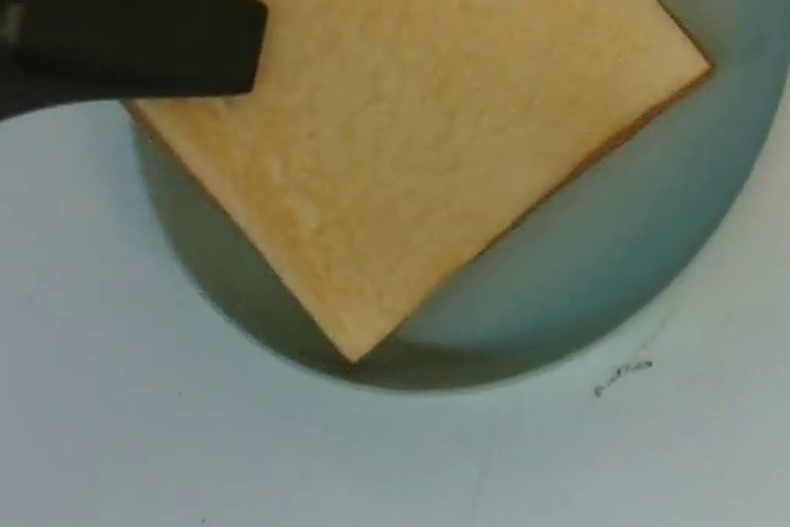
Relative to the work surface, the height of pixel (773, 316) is 0.0 centimeters.
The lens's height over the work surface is 32.7 centimeters.
